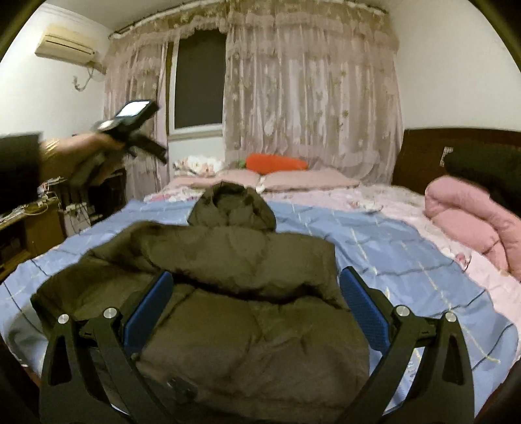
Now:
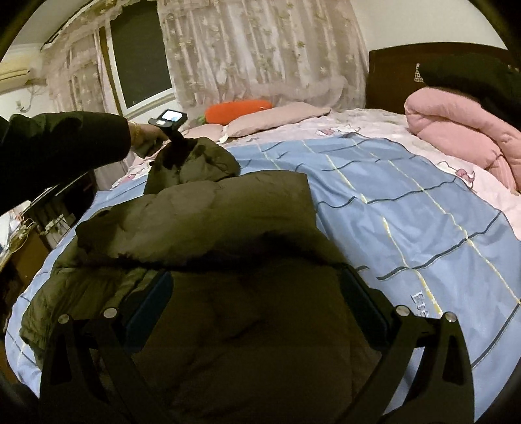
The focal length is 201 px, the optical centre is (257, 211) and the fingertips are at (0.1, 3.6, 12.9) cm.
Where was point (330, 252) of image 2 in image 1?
[346, 302]
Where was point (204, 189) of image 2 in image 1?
[256, 238]
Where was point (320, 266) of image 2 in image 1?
[337, 309]
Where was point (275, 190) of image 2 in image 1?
[311, 253]
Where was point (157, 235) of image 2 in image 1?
[217, 265]
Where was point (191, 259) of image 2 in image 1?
[245, 290]
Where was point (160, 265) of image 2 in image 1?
[214, 288]
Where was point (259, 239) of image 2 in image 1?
[297, 287]
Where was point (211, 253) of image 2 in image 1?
[262, 289]
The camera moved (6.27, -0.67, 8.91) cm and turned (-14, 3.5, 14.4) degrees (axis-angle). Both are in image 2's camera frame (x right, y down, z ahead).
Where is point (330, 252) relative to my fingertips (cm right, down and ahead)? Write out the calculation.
Same point in image 1: (346, 302)
Lens distortion: too large to triangulate
Depth ≈ 20.3 cm
Right of the camera ≈ 7.8 cm
Down from the camera ≈ 4.4 cm
Offset = (right, down, depth) - fingertips = (7.8, 4.4, 20.3) - (0.1, 3.6, 12.9) = (7.7, 0.8, 7.4) cm
Would the fingertips close on that exact spot? no
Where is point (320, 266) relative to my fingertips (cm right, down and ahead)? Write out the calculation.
Same point in image 1: (337, 309)
Lens distortion: too large to triangulate
Depth ≈ 19.2 cm
Right of the camera ≈ 6.4 cm
Down from the camera ≈ 5.6 cm
Offset = (right, down, depth) - fingertips = (6.4, 5.6, 19.2) - (0.1, 3.6, 12.9) = (6.3, 2.0, 6.3) cm
Would the fingertips close on that exact spot? no
